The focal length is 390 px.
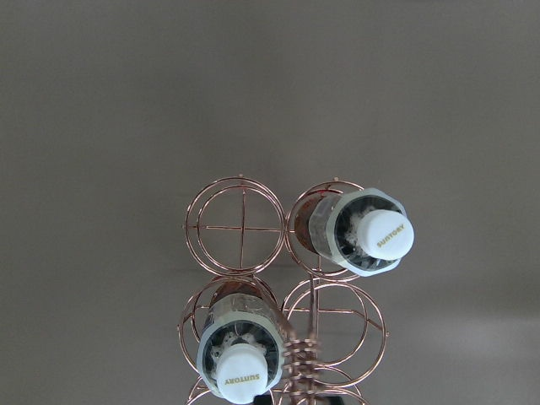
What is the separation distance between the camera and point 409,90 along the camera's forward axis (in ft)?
1.709

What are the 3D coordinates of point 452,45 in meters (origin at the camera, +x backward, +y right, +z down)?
(-0.522, 0.243, -0.213)

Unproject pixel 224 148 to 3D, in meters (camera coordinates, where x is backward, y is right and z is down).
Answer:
(-0.512, -0.061, -0.074)

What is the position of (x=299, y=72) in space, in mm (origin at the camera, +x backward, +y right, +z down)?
(-515, 38, -174)

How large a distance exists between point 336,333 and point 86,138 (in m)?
0.410

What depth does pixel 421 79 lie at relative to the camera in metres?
0.521

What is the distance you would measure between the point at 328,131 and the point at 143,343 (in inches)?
14.50

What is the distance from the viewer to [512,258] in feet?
1.738

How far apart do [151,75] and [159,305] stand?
0.298 metres

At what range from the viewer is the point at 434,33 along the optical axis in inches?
20.51

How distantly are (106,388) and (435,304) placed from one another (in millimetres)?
447

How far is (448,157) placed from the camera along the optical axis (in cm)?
52.5

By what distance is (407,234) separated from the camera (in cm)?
25.3

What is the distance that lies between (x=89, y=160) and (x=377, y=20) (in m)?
0.418

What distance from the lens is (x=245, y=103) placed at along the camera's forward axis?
0.512 metres

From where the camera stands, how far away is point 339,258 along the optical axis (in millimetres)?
285

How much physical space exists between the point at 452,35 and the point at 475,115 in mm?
110

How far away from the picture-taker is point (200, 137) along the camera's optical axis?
51.1cm
